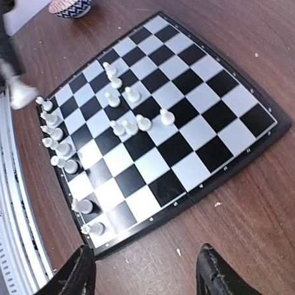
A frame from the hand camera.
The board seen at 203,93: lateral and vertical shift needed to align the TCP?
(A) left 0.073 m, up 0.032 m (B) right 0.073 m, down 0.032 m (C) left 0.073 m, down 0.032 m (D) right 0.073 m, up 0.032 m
(D)

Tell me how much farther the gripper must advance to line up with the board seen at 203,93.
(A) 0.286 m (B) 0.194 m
(B)

